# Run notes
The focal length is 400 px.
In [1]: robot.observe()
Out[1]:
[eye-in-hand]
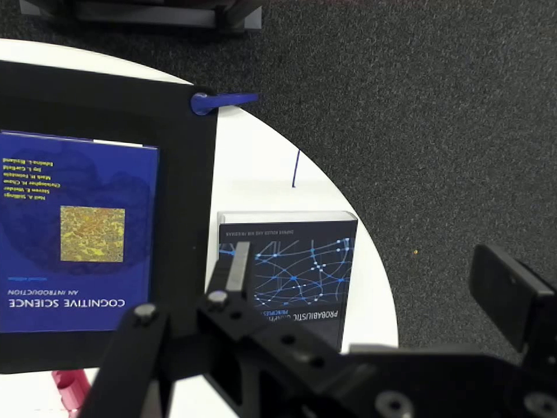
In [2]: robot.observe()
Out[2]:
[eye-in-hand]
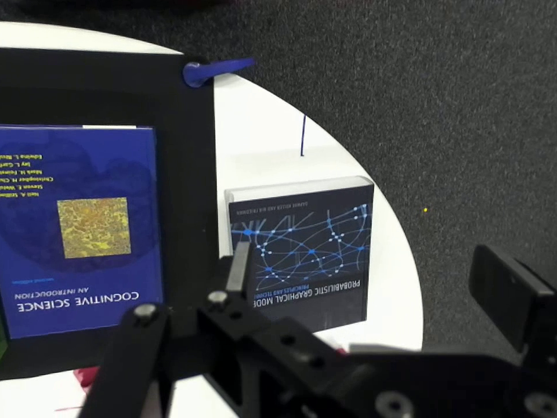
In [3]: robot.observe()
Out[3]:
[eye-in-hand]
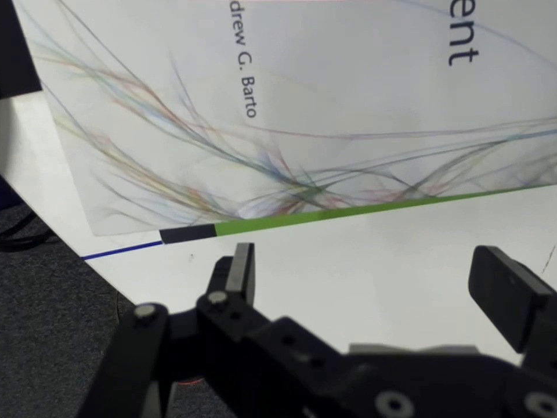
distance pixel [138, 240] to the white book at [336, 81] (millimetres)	176
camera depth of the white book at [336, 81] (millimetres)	143
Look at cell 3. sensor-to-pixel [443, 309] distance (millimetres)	277
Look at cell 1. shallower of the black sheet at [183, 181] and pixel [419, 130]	black sheet at [183, 181]
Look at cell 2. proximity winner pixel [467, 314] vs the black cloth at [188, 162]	black cloth at [188, 162]
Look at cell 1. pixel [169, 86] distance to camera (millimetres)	515
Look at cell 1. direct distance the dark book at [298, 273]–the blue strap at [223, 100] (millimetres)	271
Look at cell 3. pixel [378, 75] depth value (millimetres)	142
